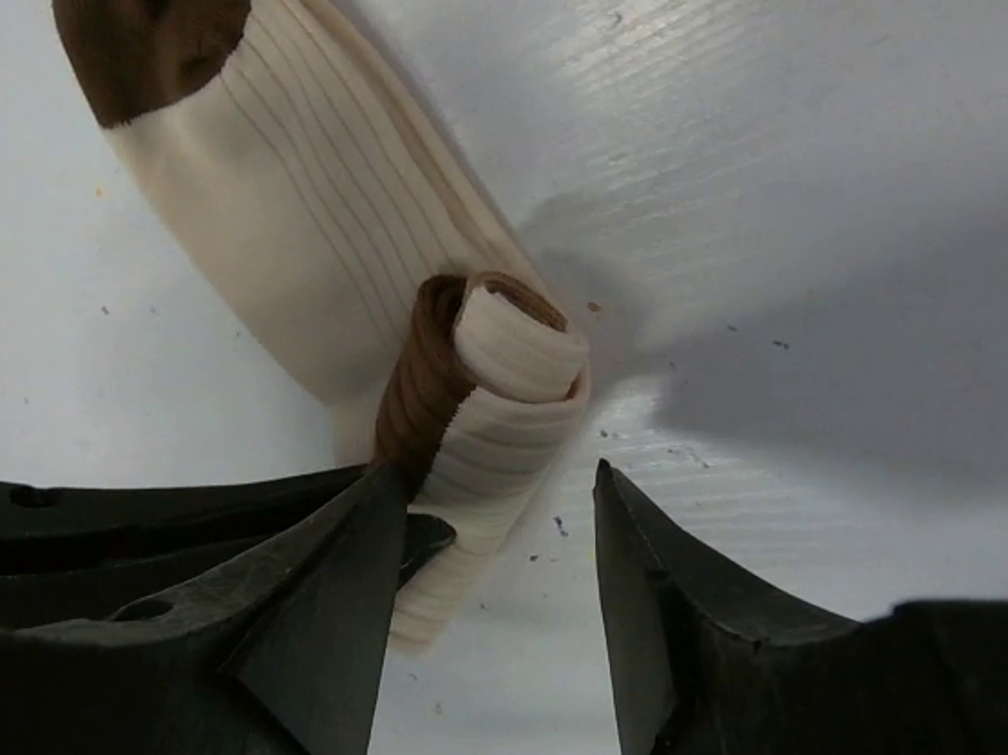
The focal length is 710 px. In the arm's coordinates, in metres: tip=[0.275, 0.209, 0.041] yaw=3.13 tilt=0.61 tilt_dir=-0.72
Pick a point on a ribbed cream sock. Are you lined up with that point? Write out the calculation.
Ribbed cream sock: pixel (281, 149)
Going straight down, the gripper lands at: (499, 484)
Error right in the picture ≈ -0.063 m
Error up in the picture ≈ 0.061 m
Picture right, in the arm's axes = (cos(yaw), sin(yaw)) = (cos(3.13), sin(3.13)) = (-1.000, 0.012)
Picture up, in the arm's axes = (-sin(yaw), cos(yaw)) = (-0.012, -1.000)
Move = error right × picture right + error up × picture up = -0.063 × (-1.000, 0.012) + 0.061 × (-0.012, -1.000) = (0.062, -0.062) m
New position = tip + move = (0.275, 0.209) + (0.062, -0.062) = (0.337, 0.147) m
Distance to move = √(0.062² + (-0.062)²) = 0.088 m
Lined up (within 0.02 m)? 0.088 ≥ 0.02, so no
